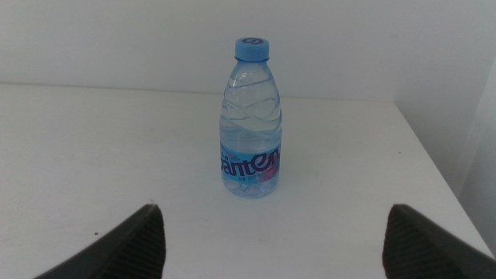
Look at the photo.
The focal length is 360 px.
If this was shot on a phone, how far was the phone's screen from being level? 60°.
